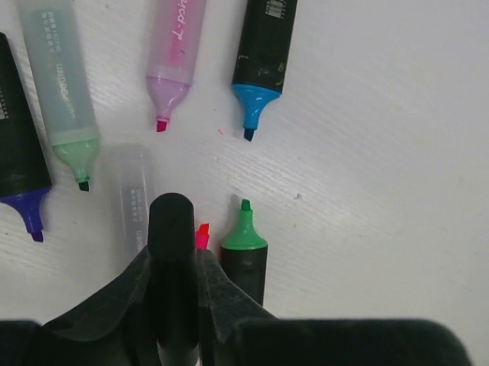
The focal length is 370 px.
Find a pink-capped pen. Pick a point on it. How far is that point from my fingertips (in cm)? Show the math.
Where the fingertips would meet: pixel (179, 254), depth ≈ 14.9 cm
Pink-capped pen: pixel (182, 6), depth ≈ 17.4 cm
Ahead = object depth - fingertip depth = 17.4 - 14.9 = 2.5 cm
Right of the fingertips ≈ 0.0 cm
Down from the fingertips ≈ -11.6 cm
Total distance = √(ahead² + right² + down²) = √(2.5² + 0.0² + (-11.6)²) = 11.9 cm
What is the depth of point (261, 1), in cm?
18.1
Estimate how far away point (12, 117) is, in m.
0.169
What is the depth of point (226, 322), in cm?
7.5
